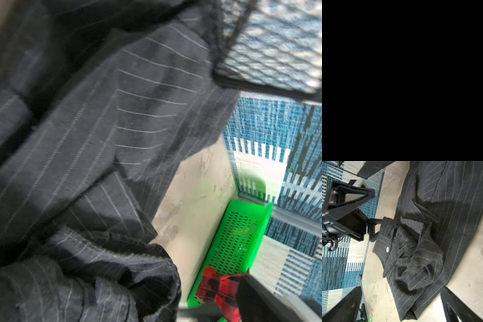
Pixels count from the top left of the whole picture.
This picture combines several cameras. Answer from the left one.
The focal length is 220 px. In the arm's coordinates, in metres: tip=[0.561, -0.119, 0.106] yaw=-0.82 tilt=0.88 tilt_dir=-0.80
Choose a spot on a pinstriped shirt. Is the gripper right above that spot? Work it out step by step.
Pinstriped shirt: pixel (53, 176)
Going straight down, the gripper lands at: (73, 240)
Gap right in the image ~ 0.000 m
Gap up in the image ~ 0.033 m
Image right, in the arm's axes = (cos(yaw), sin(yaw)) = (cos(-0.82), sin(-0.82)) = (0.682, -0.731)
Image up, in the arm's axes = (-sin(yaw), cos(yaw)) = (0.731, 0.682)
Move = gap right * image right + gap up * image up = 0.000 * (0.682, -0.731) + 0.033 * (0.731, 0.682) = (0.024, 0.023) m
New position = tip + move = (0.561, -0.119) + (0.024, 0.023) = (0.585, -0.096) m
Distance to move = sqrt(0.024**2 + 0.023**2) = 0.033 m
Lined up (within 0.02 m)? 0.033 >= 0.02, so no
